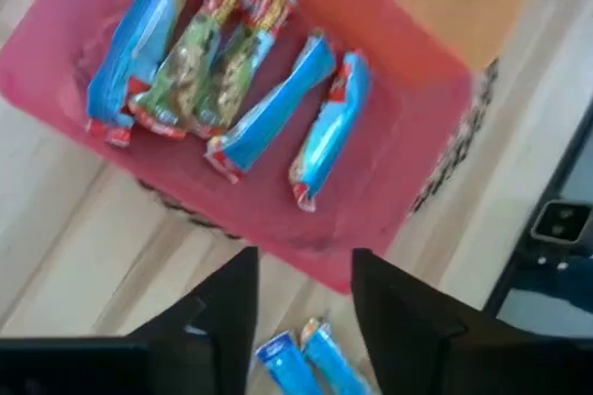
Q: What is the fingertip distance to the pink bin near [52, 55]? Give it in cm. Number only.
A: 20.7
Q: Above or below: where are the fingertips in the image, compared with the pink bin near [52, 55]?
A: below
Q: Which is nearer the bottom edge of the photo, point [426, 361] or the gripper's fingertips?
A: point [426, 361]
